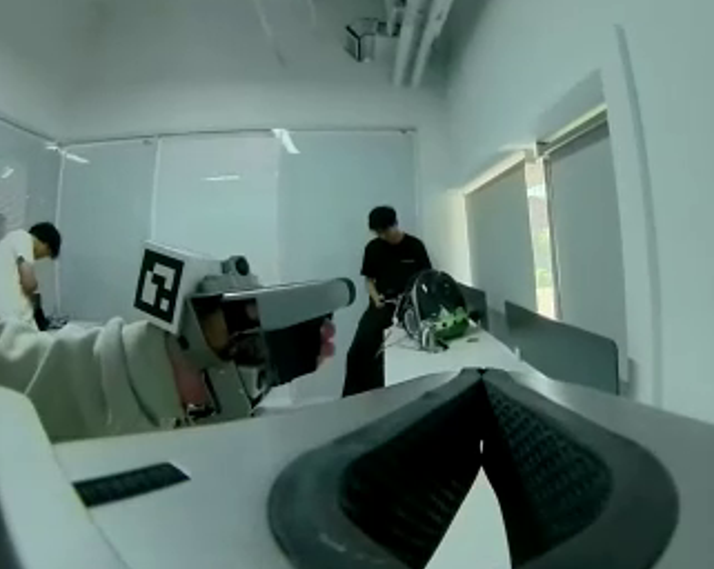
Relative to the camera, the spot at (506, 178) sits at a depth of 5.7 feet.
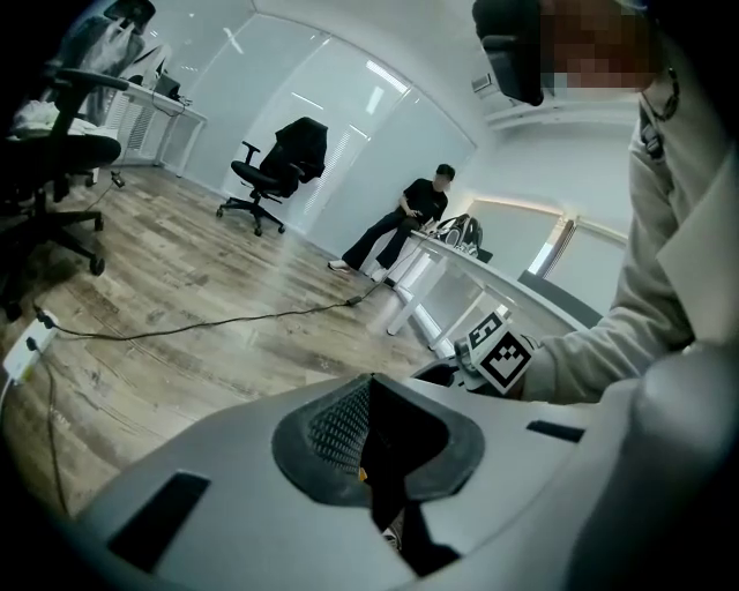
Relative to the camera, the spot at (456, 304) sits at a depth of 5.5 feet.
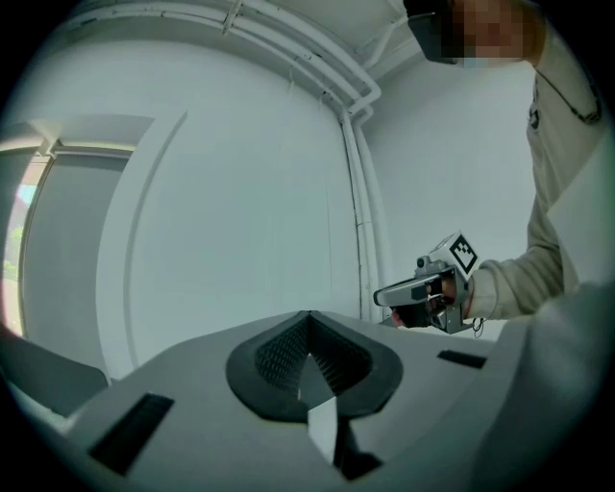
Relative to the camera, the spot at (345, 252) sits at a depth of 2.4 feet.
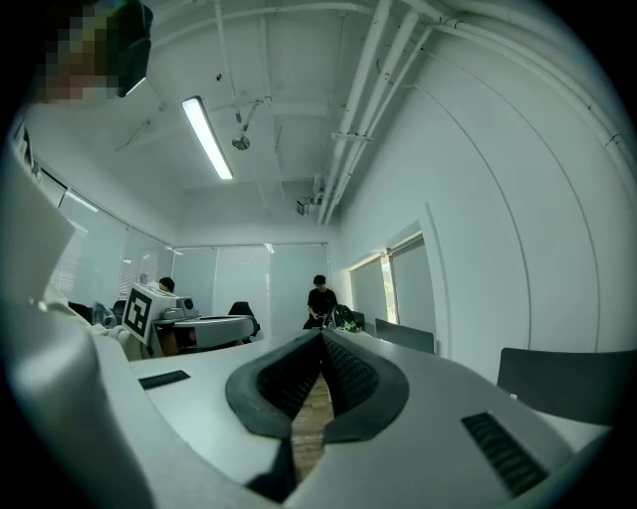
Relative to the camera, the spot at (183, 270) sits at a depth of 8.1 feet.
